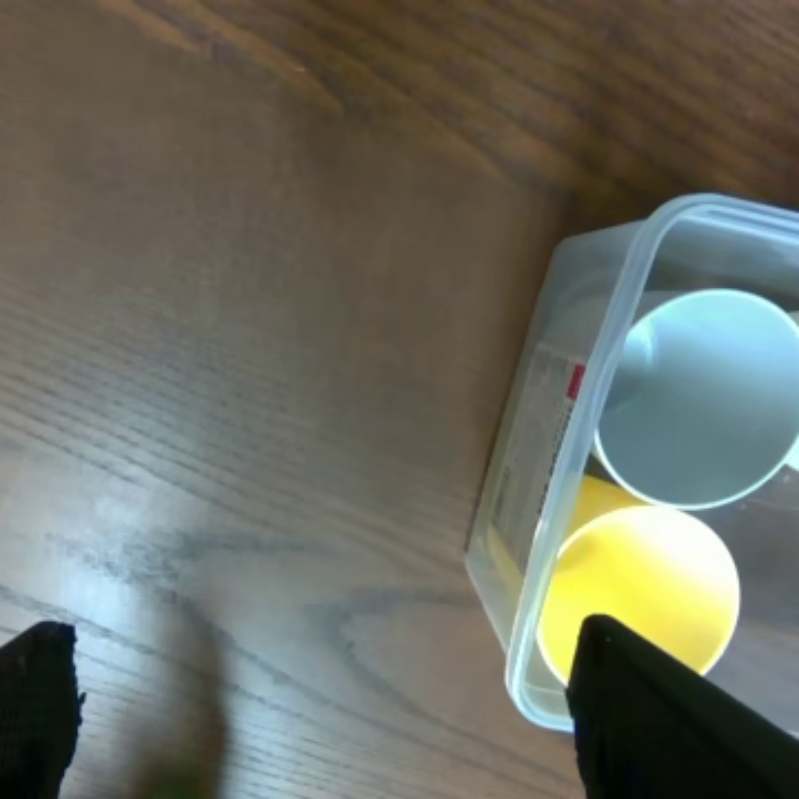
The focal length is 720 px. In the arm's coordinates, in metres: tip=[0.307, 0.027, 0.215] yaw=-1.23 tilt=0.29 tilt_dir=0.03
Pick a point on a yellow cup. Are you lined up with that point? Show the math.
Yellow cup: pixel (646, 573)
Going straight down, the gripper lands at: (263, 383)
Error right in the image ≈ 0.148 m
Error up in the image ≈ -0.066 m
Image right, in the arm's axes = (cos(yaw), sin(yaw)) = (cos(-1.23), sin(-1.23)) = (0.334, -0.942)
Image up, in the arm's axes = (-sin(yaw), cos(yaw)) = (0.942, 0.334)
Move = error right × image right + error up × image up = 0.148 × (0.334, -0.942) + (-0.066) × (0.942, 0.334) = (-0.013, -0.161) m
Goal = tip + move = (0.307, 0.027) + (-0.013, -0.161) = (0.294, -0.134) m
Length of the move = √((-0.013)² + (-0.161)²) = 0.162 m
Lined up (within 0.02 m)? 0.162 ≥ 0.02, so no
